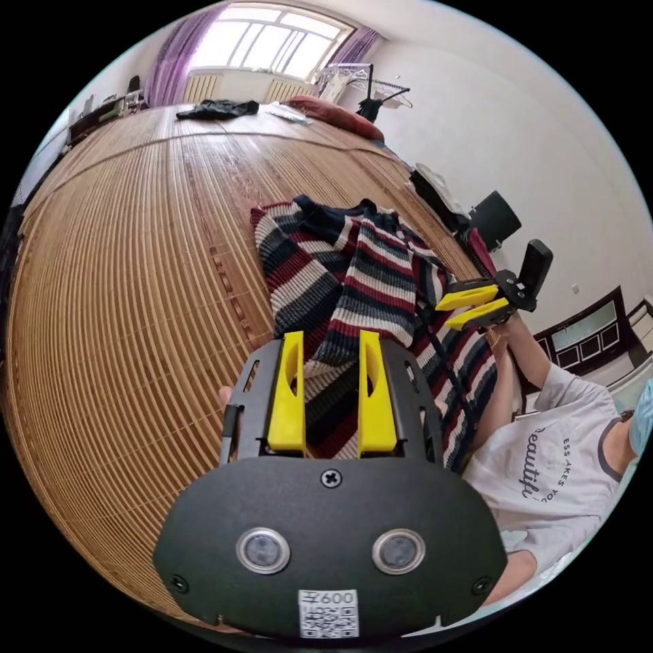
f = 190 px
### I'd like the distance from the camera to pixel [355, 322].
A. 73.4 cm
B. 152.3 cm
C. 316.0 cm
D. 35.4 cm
D

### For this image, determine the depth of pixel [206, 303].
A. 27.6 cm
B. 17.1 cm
A

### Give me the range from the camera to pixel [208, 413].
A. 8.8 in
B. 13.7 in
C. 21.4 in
A

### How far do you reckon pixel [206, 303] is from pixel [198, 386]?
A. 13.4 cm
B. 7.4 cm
A

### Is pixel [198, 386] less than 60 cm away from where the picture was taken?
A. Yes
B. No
A

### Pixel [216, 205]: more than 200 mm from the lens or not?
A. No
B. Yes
B

